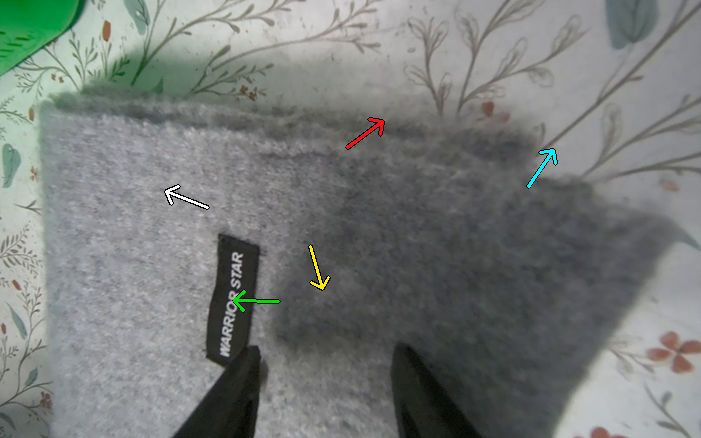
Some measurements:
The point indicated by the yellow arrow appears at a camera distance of 9.8 cm.
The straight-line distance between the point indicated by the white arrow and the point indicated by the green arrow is 4.8 cm.
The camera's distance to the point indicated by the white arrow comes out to 10.5 cm.
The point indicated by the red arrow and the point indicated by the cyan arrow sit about 6.6 cm from each other.
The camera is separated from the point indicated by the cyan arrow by 11.0 cm.
